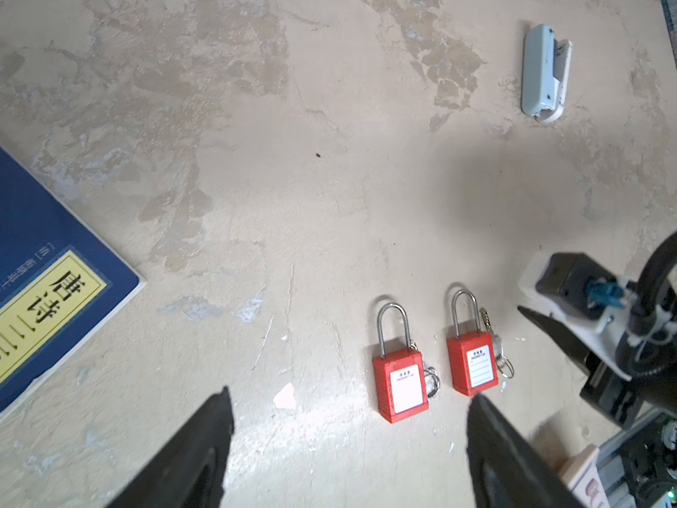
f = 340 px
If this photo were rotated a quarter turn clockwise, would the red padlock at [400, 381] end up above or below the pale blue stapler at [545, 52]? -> Above
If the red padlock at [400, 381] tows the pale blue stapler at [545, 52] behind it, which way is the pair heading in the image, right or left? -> Left
